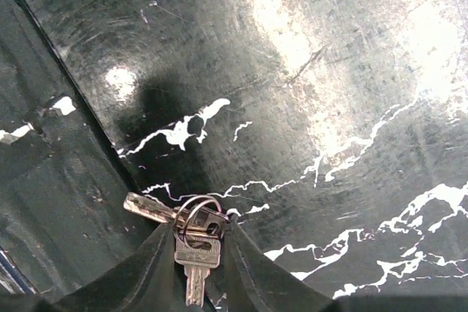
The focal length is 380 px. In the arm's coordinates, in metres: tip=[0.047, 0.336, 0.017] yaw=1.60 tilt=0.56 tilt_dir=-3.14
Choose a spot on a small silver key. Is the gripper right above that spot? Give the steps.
Small silver key: at (198, 255)
Where the gripper would land: (198, 230)
Error right in the picture ≈ 0.000 m
Error up in the picture ≈ -0.009 m
Picture right, in the arm's axes = (cos(yaw), sin(yaw)) = (cos(1.60), sin(1.60)) = (-0.029, 1.000)
Picture up, in the arm's axes = (-sin(yaw), cos(yaw)) = (-1.000, -0.029)
Move = error right * picture right + error up * picture up = 0.000 * (-0.029, 1.000) + (-0.009) * (-1.000, -0.029) = (0.009, 0.000) m
Goal = tip + move = (0.047, 0.336) + (0.009, 0.000) = (0.056, 0.336) m
Length of the move = sqrt(0.009^2 + 0.000^2) = 0.009 m
Lined up (within 0.02 m)? 0.009 < 0.02, so yes
